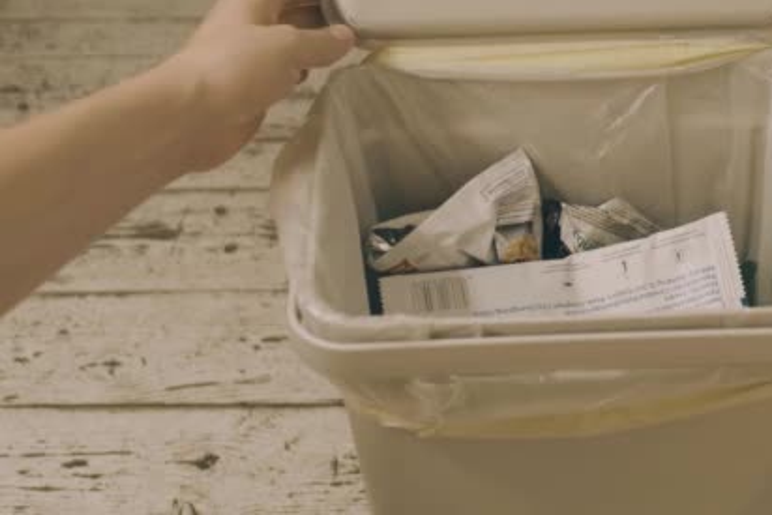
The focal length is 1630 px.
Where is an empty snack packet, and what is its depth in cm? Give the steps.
Position in the image: (467, 225)
Edges: (370, 264), (540, 197)
Apparent size = sqrt((540 - 370)^2 + (264 - 197)^2) = 183 px
True size ≈ 10.1 cm
Depth = focal length * true size / apparent size = 1630 * 10.1 / 183 = 90.0 cm
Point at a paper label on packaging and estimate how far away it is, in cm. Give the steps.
Position in the image: (587, 281)
Edges: (385, 304), (737, 266)
Apparent size = sqrt((737 - 385)^2 + (304 - 266)^2) = 354 px
True size ≈ 19.0 cm
Depth = focal length * true size / apparent size = 1630 * 19.0 / 354 = 87.5 cm
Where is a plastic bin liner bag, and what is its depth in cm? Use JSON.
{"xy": [581, 156], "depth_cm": 94.0}
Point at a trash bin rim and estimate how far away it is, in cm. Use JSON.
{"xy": [591, 349], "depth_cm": 72.2}
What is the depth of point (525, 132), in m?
0.928
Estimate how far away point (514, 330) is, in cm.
72.0
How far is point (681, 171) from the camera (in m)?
0.942
